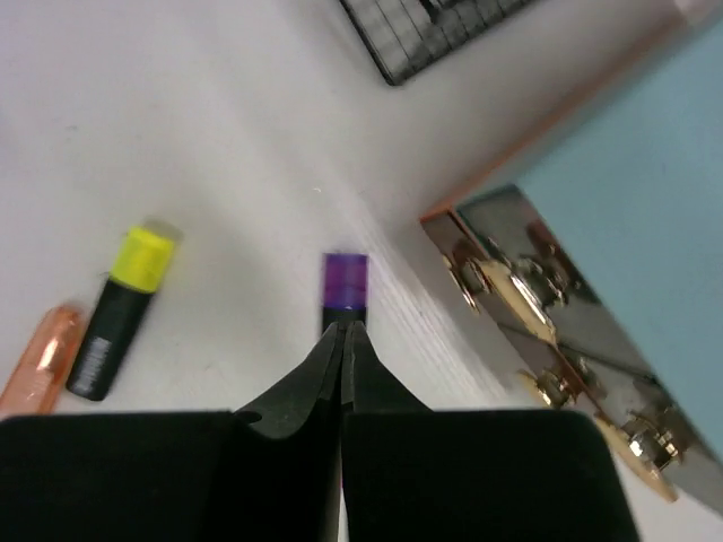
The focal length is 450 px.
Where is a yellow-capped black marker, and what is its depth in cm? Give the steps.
Position in the image: (147, 251)
Edge pixels: (82, 397), (159, 223)
Apparent size = sqrt((159 - 82)**2 + (397 - 223)**2) = 190 px
Real size ~ 11.0 cm
Distance from the camera = focal length * real size / apparent size = 450 * 11.0 / 190 = 26.1 cm
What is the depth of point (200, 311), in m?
0.270
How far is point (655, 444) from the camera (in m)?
0.171
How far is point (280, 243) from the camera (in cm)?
27.3
